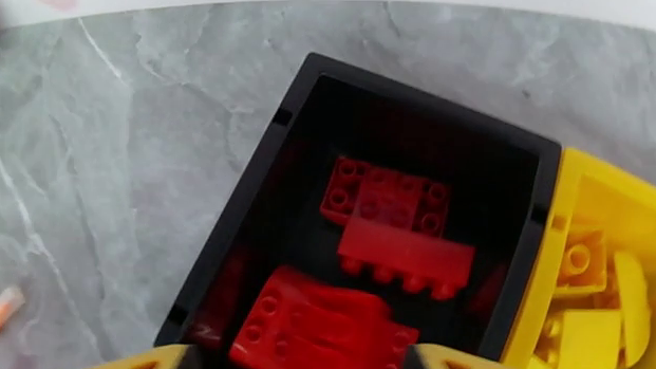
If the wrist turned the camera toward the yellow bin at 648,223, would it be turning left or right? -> right
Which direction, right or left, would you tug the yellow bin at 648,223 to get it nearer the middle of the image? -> left
